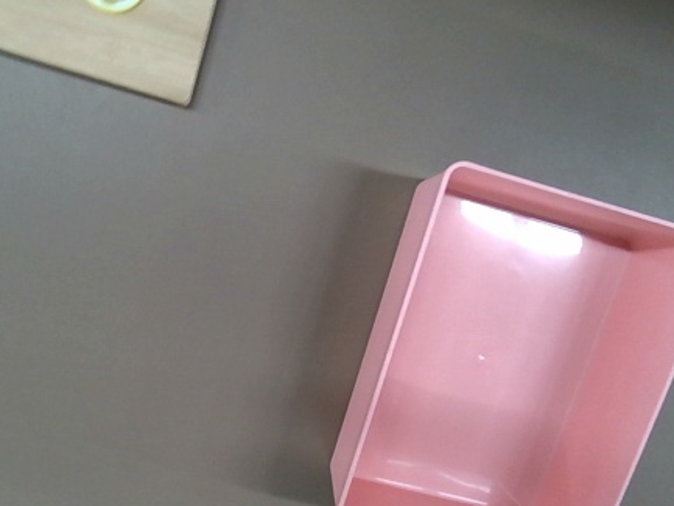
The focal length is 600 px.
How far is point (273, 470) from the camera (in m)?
0.615
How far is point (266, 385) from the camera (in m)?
0.595
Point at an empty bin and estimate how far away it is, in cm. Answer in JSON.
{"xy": [380, 377], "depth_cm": 49.8}
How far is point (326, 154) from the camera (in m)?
0.551
